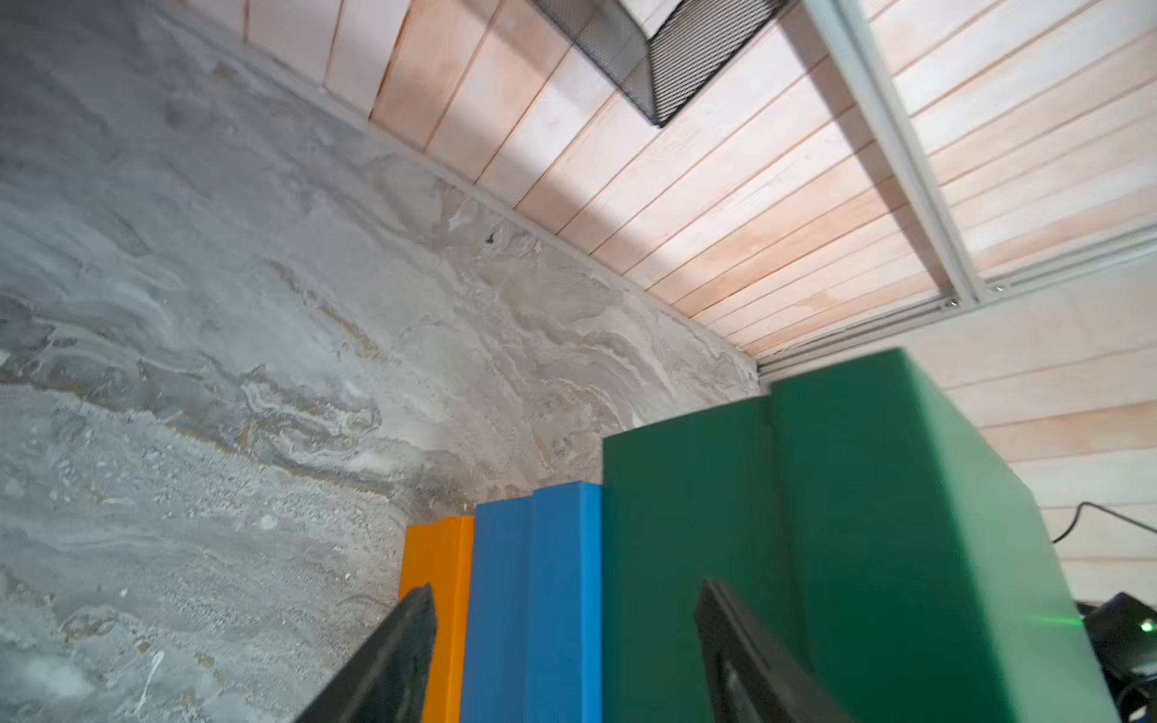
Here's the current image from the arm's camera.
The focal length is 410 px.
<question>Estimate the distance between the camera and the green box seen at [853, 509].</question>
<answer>11.5 centimeters</answer>
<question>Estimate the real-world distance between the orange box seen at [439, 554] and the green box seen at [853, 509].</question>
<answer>26.0 centimeters</answer>
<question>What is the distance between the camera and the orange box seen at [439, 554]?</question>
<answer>28.8 centimeters</answer>
